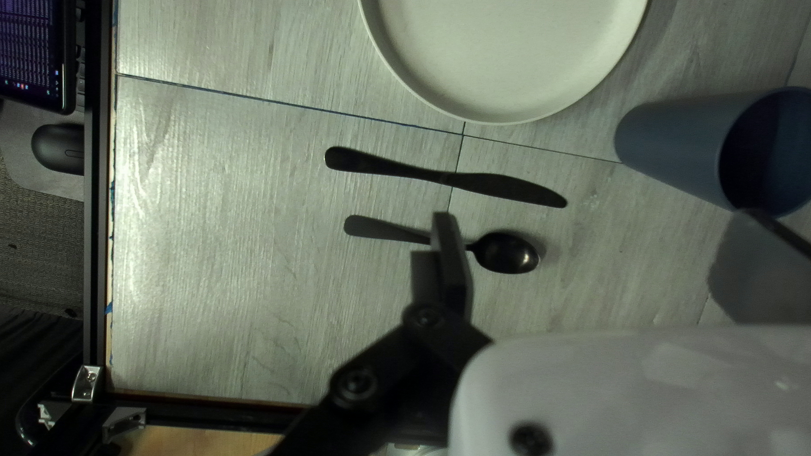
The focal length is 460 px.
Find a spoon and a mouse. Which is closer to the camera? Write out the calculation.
Spoon: pixel (506, 252), depth: about 45.7 cm
Mouse: pixel (58, 146), depth: about 82.1 cm
Depths: 45.7 < 82.1
Closer to the camera: spoon
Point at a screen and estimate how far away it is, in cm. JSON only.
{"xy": [34, 55], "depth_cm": 36.5}
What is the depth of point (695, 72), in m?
0.432
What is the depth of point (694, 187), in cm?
34.1
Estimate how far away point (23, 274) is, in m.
1.218
